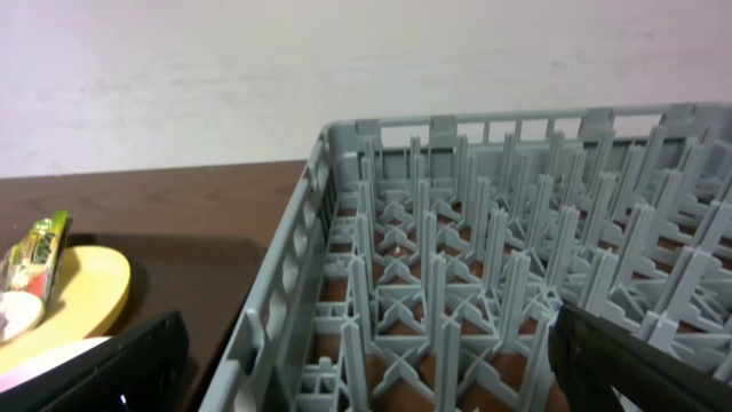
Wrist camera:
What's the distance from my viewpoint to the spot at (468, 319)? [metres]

0.296 metres

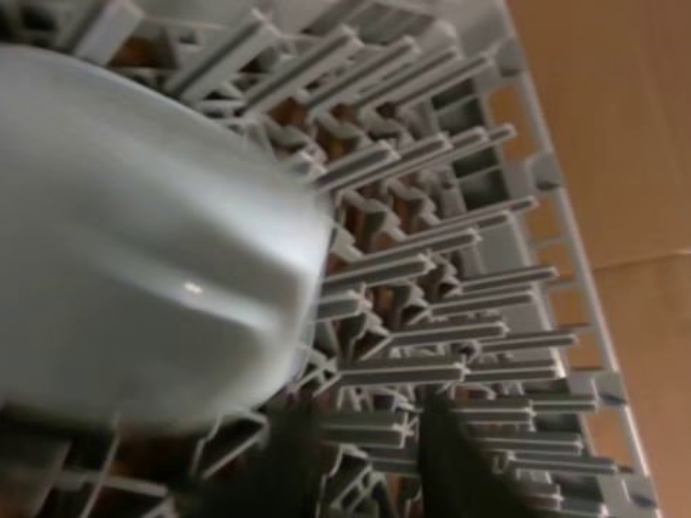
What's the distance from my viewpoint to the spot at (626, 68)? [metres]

0.423 metres

